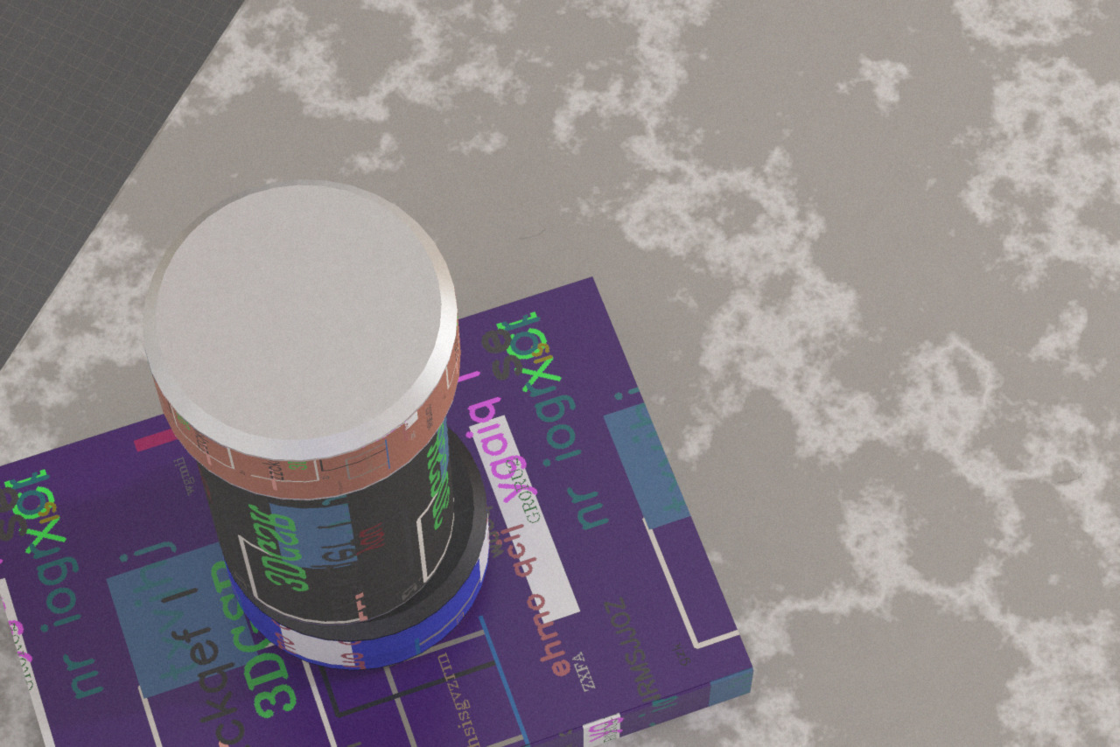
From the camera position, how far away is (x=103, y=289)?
1023 millimetres

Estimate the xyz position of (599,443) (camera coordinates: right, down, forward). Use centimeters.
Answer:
(1.3, 2.3, 97.4)

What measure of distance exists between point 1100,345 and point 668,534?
171 mm

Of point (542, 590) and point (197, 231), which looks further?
point (542, 590)

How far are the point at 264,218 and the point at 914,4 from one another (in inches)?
13.87

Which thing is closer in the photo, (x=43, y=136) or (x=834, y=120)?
(x=834, y=120)

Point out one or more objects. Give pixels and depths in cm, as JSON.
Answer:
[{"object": "can", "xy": [303, 338], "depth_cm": 79.0}]

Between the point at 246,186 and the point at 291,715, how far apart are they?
206 millimetres

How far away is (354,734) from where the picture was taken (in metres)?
0.930

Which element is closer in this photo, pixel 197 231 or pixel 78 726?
pixel 197 231

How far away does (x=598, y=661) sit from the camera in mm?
941

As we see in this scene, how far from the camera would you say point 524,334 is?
99.1 cm

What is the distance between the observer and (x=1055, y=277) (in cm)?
102.5

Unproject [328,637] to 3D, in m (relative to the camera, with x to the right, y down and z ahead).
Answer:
(-0.072, 0.082, 0.911)

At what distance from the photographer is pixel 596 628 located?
946 millimetres

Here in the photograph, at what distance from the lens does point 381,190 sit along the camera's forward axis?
1.040 meters

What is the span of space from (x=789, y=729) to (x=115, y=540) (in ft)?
0.746

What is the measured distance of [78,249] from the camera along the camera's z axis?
176.3 cm
